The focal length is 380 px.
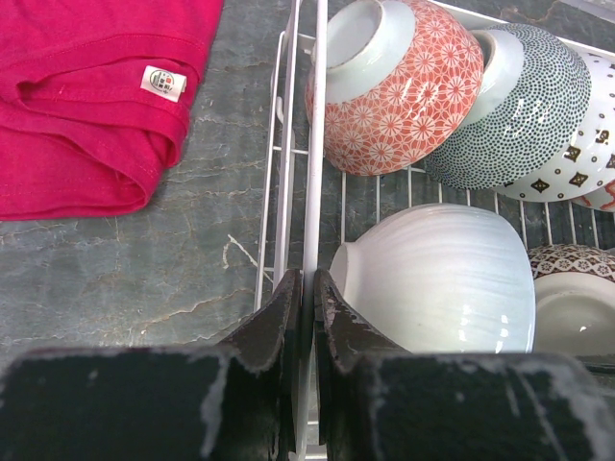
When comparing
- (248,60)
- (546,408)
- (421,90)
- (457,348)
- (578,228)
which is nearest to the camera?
(546,408)

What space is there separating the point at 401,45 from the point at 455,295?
128 millimetres

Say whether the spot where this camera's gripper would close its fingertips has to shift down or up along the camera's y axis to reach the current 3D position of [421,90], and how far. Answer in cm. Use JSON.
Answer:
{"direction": "up", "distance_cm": 9.0}

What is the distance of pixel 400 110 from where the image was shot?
0.631 feet

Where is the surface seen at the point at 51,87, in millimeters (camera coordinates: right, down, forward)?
(-178, -97, 252)

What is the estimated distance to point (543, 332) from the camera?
0.697 ft

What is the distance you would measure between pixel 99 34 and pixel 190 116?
8.5cm

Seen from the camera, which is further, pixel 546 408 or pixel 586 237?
pixel 586 237

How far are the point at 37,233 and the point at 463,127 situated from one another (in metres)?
0.276

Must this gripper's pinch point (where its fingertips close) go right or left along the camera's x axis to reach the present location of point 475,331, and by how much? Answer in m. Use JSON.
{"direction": "right", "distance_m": 0.062}

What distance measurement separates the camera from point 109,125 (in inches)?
9.96

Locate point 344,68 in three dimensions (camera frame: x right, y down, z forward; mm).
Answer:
(16, -84, 195)

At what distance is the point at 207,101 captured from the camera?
0.966 feet

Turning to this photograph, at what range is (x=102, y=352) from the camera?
0.035 metres

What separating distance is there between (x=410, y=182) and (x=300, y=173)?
0.100m

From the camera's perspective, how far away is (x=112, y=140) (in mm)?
245

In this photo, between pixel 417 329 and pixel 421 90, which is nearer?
pixel 417 329

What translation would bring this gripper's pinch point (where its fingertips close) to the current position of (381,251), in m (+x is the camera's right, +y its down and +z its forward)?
(0.032, -0.010, 0.014)

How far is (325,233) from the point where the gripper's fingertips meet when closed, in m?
0.150

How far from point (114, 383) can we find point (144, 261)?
0.243 m

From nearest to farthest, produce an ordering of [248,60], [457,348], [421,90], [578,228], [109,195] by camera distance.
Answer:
[457,348], [421,90], [109,195], [248,60], [578,228]

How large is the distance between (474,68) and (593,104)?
89 mm

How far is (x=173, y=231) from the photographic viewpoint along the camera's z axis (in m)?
0.265

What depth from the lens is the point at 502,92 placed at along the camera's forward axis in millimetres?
210

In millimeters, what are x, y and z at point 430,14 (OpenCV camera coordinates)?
(63, -116, 200)

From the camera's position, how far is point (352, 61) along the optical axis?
19.2cm

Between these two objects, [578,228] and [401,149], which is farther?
[578,228]
